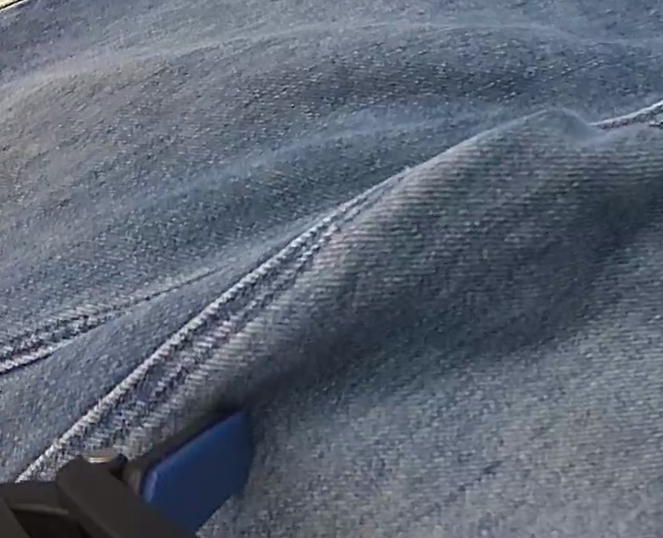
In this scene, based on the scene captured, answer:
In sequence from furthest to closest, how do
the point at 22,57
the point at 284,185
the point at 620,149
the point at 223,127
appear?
1. the point at 22,57
2. the point at 223,127
3. the point at 284,185
4. the point at 620,149

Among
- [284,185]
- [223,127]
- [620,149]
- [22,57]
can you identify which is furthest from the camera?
[22,57]

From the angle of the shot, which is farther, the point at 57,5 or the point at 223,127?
the point at 57,5

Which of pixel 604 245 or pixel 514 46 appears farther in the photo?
pixel 514 46

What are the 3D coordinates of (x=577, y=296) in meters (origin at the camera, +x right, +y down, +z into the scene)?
(0.056, 0.007, 0.149)

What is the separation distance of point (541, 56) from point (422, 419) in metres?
0.12

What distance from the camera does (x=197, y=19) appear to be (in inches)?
10.53

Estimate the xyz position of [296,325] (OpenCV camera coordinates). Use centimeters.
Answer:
(-0.7, 1.2, 14.3)

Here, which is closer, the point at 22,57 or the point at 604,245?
the point at 604,245

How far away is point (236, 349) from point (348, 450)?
0.03 metres

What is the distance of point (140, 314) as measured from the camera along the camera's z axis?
0.16m

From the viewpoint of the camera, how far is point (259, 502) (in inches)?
5.63

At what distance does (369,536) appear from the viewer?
135mm

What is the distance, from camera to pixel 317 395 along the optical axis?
149 millimetres

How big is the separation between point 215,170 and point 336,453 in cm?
9.5

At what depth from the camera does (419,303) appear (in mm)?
142

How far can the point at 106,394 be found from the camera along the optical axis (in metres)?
0.15

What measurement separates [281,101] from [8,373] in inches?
4.51

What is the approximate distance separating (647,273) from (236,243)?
0.347 ft

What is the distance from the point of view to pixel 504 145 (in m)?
0.14

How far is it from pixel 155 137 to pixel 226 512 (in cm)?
12.3

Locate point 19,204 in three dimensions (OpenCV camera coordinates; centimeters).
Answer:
(-10.6, -2.0, 21.1)

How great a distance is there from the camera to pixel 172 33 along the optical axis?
0.867 feet
